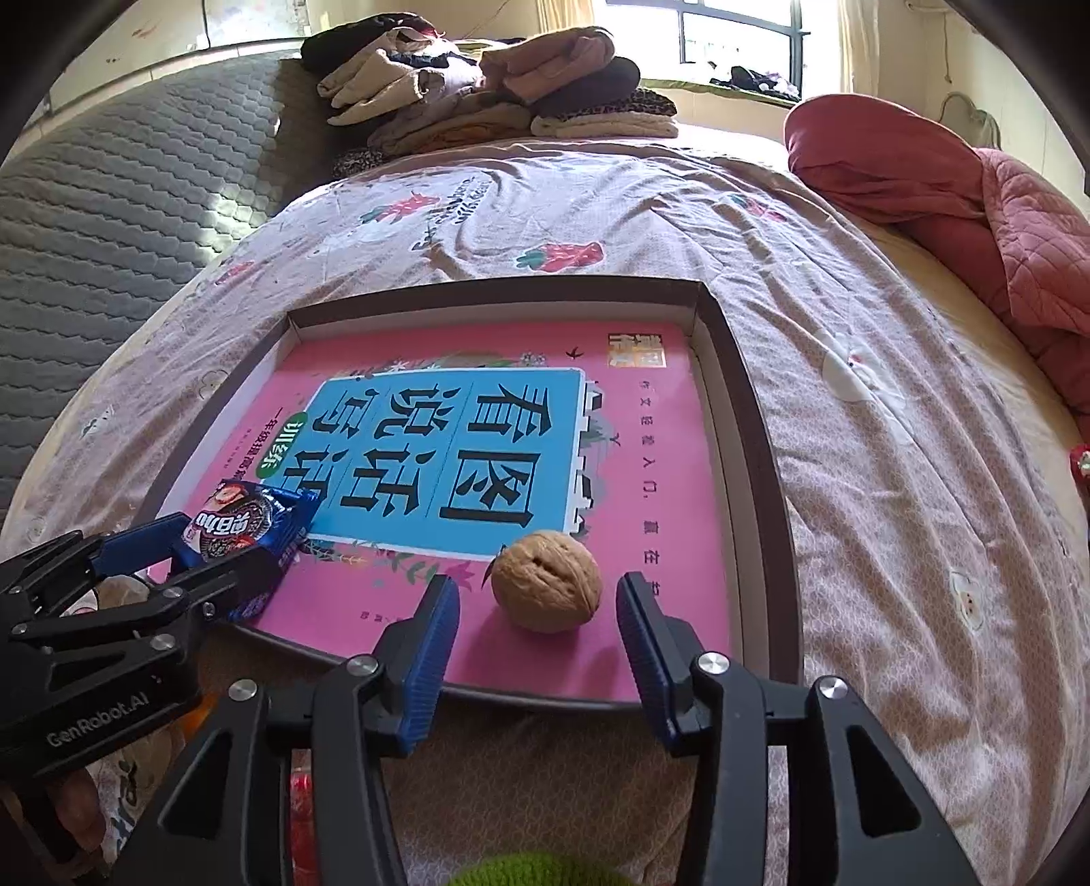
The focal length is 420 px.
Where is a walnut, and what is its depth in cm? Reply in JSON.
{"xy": [545, 590], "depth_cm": 11.6}
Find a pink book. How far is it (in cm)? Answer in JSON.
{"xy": [653, 423], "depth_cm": 18.7}
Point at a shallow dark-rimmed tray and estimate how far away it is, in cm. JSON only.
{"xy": [749, 423], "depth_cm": 15.6}
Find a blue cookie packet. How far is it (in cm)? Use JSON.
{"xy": [245, 532], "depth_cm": 14.0}
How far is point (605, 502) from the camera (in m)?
0.165
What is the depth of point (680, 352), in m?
0.218
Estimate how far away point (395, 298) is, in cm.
25.8
